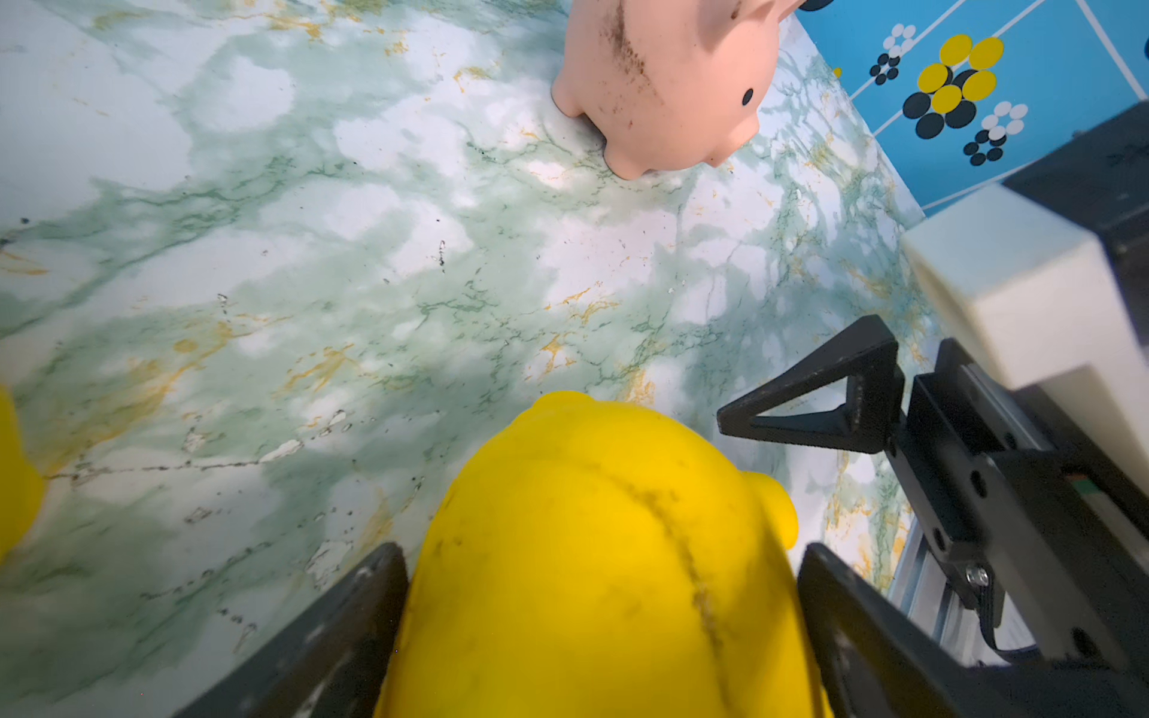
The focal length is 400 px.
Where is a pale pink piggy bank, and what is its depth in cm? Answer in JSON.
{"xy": [668, 66], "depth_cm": 18.7}
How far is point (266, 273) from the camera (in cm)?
14.5
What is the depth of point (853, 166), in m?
0.434
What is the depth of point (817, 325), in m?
0.301
